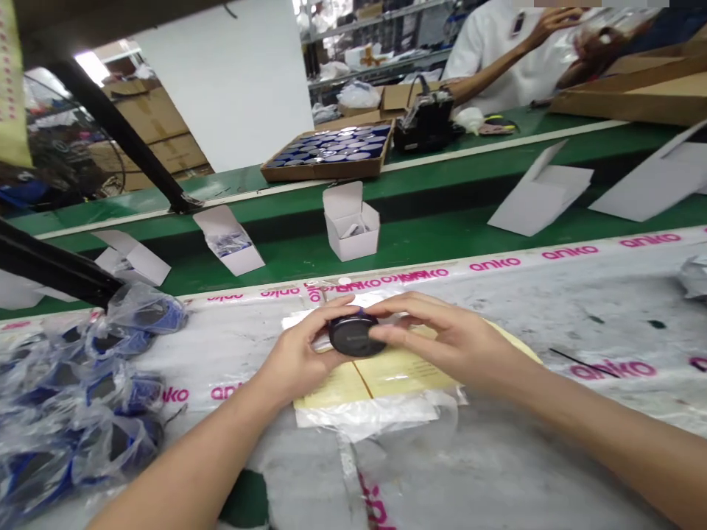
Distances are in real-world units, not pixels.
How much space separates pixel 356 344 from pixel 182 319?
0.837ft

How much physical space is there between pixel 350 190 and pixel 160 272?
0.40 m

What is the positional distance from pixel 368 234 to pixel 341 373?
262 mm

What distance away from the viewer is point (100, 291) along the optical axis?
0.792 feet

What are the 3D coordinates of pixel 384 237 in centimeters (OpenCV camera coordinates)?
(5.2, -7.0, 46.8)

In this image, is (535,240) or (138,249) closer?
(138,249)

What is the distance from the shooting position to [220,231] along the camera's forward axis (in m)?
0.34

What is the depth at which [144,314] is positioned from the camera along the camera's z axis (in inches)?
9.55

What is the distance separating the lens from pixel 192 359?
0.880ft

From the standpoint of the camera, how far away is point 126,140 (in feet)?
1.23

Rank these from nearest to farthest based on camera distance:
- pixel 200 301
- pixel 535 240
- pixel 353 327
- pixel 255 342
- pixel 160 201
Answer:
pixel 353 327 → pixel 255 342 → pixel 200 301 → pixel 535 240 → pixel 160 201

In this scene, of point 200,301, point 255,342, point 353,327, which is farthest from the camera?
point 200,301

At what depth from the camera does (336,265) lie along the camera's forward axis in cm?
41.8

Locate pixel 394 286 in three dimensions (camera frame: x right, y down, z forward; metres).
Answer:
(0.054, 0.040, 0.365)

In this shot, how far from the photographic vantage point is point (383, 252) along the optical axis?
447 millimetres

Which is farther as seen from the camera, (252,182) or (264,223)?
(252,182)

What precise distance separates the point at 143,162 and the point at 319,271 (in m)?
0.55

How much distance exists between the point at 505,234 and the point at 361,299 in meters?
0.30

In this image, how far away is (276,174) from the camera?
0.61m

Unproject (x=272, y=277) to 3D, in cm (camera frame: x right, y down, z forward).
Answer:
(-14.3, 3.0, 39.3)

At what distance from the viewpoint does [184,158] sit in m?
1.43

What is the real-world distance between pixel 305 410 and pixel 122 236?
448 mm

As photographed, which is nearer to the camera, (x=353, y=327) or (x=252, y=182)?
(x=353, y=327)
